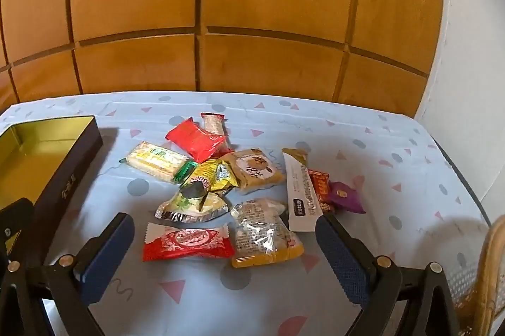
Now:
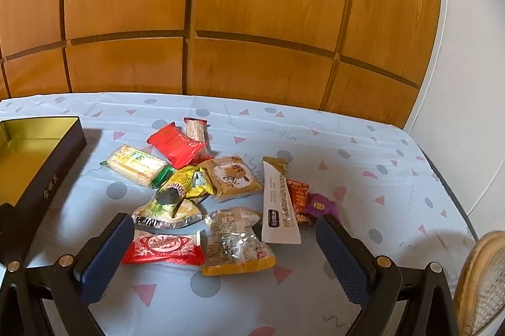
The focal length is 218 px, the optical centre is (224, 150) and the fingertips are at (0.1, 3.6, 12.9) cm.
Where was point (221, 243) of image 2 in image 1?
[250, 234]
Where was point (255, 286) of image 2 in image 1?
[285, 275]
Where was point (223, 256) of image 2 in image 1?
[252, 247]
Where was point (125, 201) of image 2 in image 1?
[147, 198]
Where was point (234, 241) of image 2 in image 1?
[263, 231]
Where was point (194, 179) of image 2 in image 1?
[218, 172]
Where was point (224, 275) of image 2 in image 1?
[254, 267]
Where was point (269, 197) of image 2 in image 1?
[293, 187]
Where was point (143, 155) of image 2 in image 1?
[163, 151]
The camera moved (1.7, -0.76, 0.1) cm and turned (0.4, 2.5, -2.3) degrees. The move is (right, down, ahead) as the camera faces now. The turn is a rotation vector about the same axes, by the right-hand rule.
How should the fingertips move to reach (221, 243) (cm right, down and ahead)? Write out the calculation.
In image 1: (250, 234)
Lens distortion: too large to triangulate
Depth ≈ 21.1 cm
Right of the camera ≈ -0.3 cm
Down from the camera ≈ 9.6 cm
Offset = (right, down, depth) − fingertips = (-0.3, 9.6, 21.1) − (0.1, 3.6, 12.9) = (-0.4, 6.0, 8.2) cm
Between the fingers? no
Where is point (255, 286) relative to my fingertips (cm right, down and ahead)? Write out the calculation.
In image 1: (285, 275)
Lens distortion: too large to triangulate
Depth ≈ 19.4 cm
Right of the camera ≈ 3.2 cm
Down from the camera ≈ 14.2 cm
Offset = (right, down, depth) − fingertips = (3.2, 14.2, 19.4) − (0.1, 3.6, 12.9) = (3.1, 10.6, 6.5) cm
Between the fingers? no
